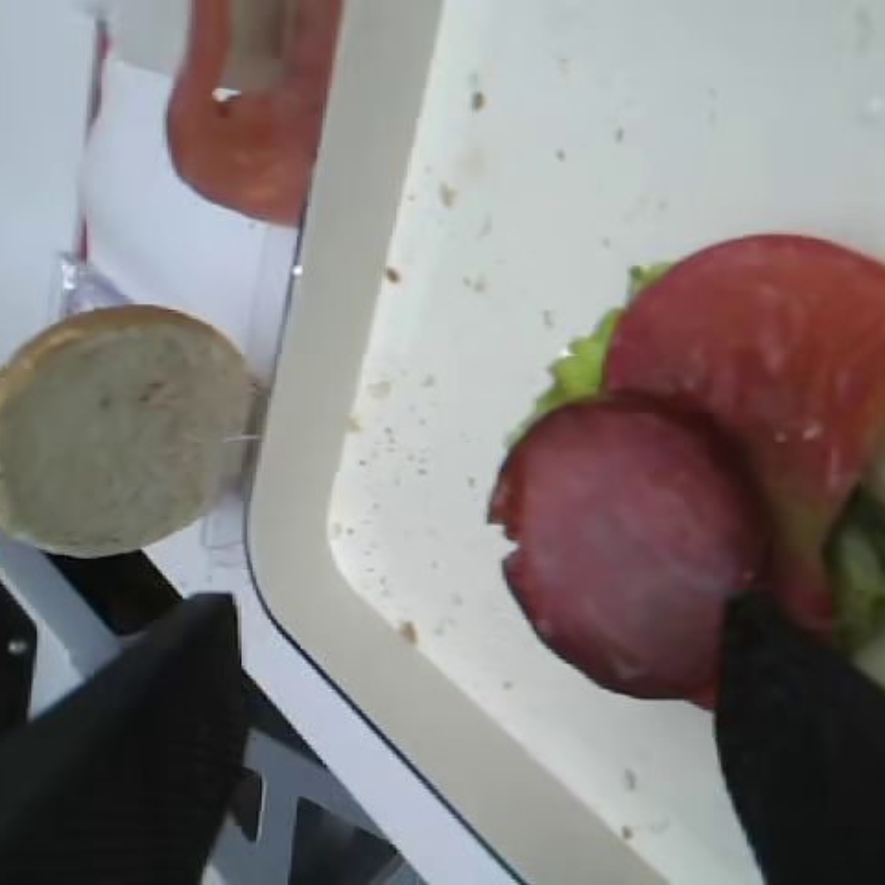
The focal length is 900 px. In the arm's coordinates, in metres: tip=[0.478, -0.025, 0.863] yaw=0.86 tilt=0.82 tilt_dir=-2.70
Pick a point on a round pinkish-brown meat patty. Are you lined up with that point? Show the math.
Round pinkish-brown meat patty: at (629, 542)
Spot straight below the gripper: (682, 591)
Error right in the image ≈ -0.010 m
Error up in the image ≈ 0.007 m
Image right, in the arm's axes = (cos(yaw), sin(yaw)) = (cos(0.86), sin(0.86)) = (0.652, 0.758)
Image up, in the arm's axes = (-sin(yaw), cos(yaw)) = (-0.758, 0.652)
Move = error right × image right + error up × image up = -0.010 × (0.652, 0.758) + 0.007 × (-0.758, 0.652) = (-0.012, -0.003) m
Target = tip + move = (0.478, -0.025) + (-0.012, -0.003) = (0.466, -0.028) m
Distance to move = √((-0.012)² + (-0.003)²) = 0.012 m
Lined up (within 0.02 m)? 0.012 < 0.02, so yes
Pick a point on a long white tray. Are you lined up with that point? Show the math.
Long white tray: at (332, 463)
Spot straight below the gripper: (682, 591)
Error right in the image ≈ -0.141 m
Error up in the image ≈ 0.006 m
Image right, in the arm's axes = (cos(yaw), sin(yaw)) = (cos(0.86), sin(0.86)) = (0.652, 0.758)
Image up, in the arm's axes = (-sin(yaw), cos(yaw)) = (-0.758, 0.652)
Move = error right × image right + error up × image up = -0.141 × (0.652, 0.758) + 0.006 × (-0.758, 0.652) = (-0.096, -0.103) m
Target = tip + move = (0.478, -0.025) + (-0.096, -0.103) = (0.382, -0.128) m
Distance to move = √((-0.096)² + (-0.103)²) = 0.141 m
Lined up (within 0.02 m)? 0.141 ≥ 0.02, so no
